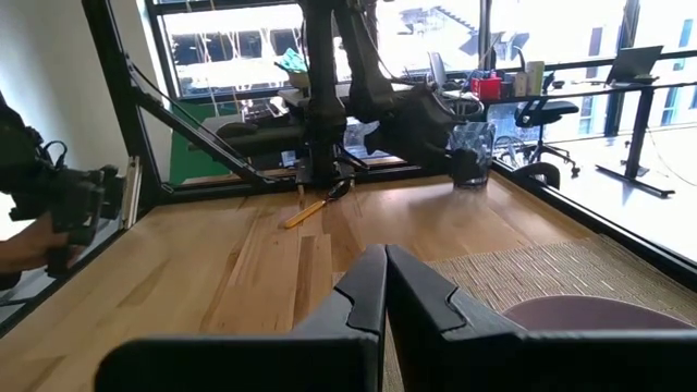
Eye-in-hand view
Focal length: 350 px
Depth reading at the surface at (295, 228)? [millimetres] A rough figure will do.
577 millimetres
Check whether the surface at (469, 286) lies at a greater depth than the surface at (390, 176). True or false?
false
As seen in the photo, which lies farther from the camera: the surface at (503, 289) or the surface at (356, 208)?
the surface at (356, 208)
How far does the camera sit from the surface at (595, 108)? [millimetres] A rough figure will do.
3456 millimetres
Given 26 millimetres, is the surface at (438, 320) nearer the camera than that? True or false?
false
